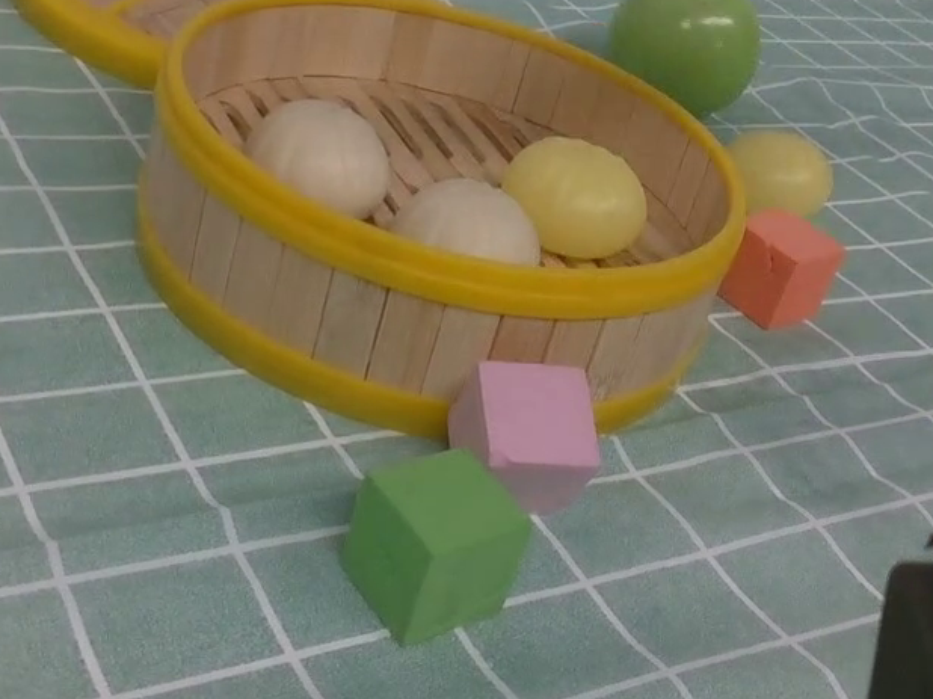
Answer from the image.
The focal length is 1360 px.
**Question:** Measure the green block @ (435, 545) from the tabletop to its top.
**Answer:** Its top is 3.3 centimeters up.

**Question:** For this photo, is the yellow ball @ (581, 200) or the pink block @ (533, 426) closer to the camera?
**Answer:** the pink block

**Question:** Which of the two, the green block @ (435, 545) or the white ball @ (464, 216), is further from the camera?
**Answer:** That's the white ball.

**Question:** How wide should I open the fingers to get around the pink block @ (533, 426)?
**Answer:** It's about 4.7 centimeters across.

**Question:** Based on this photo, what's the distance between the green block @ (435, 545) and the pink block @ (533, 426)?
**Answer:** It's about 6.6 centimeters.

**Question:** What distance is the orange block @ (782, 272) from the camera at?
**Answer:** Looks like 55.1 centimeters.

